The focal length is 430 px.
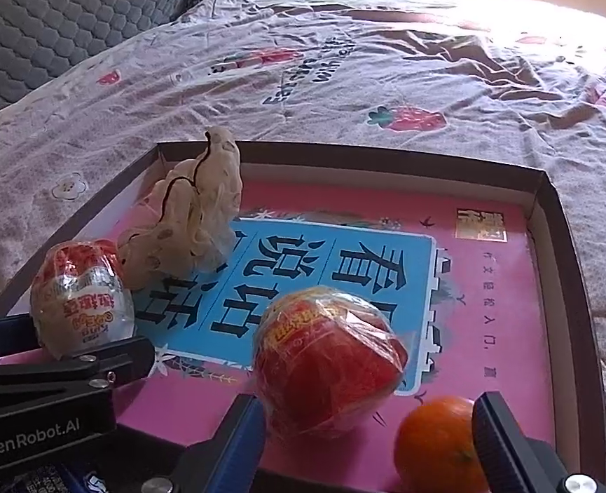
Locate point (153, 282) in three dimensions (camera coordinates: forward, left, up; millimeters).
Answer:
(244, 89, -19)

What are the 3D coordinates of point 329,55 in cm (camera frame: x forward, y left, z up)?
(53.4, -2.8, 25.4)

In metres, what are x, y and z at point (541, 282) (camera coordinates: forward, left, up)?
(0.209, -0.129, -0.018)

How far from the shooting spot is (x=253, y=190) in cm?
31.3

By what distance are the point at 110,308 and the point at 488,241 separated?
0.211m

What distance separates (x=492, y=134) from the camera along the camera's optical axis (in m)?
0.367

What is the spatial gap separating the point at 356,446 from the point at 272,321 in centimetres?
6.0

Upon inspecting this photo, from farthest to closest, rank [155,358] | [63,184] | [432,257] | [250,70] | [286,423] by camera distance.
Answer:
[250,70] > [63,184] > [432,257] > [155,358] > [286,423]

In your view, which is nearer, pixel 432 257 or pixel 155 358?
pixel 155 358

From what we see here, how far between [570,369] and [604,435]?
0.048m

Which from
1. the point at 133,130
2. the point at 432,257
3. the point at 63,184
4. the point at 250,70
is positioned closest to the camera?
the point at 432,257

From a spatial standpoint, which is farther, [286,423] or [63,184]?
[63,184]

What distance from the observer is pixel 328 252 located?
249 mm

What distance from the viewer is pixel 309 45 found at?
1.957 ft

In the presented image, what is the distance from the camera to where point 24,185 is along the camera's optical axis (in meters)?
0.357

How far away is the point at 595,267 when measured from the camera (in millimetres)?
219

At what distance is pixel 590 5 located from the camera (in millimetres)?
1942

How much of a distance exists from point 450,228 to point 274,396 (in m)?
0.168

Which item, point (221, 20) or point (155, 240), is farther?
point (221, 20)

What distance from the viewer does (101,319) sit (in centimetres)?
17.9

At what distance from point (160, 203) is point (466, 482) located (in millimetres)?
213

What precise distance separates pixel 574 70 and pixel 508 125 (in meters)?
0.273

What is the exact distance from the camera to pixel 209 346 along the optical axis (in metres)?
0.201
